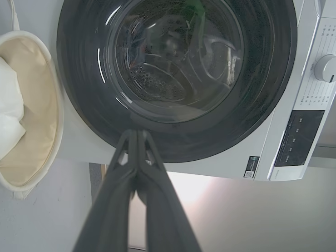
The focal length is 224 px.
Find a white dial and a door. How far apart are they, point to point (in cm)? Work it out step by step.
White dial: pixel (327, 67), depth ≈ 44.0 cm
Door: pixel (175, 54), depth ≈ 50.8 cm
Offset across the image ≈ 30.3 cm
Depth offset = 50.8 - 44.0 = 6.8 cm
Distance = √(offset across the image² + depth offset²) = √(30.3² + 6.8²) = 31.1 cm
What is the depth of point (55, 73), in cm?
53.2
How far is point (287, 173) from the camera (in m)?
0.553
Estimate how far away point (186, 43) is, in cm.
49.7
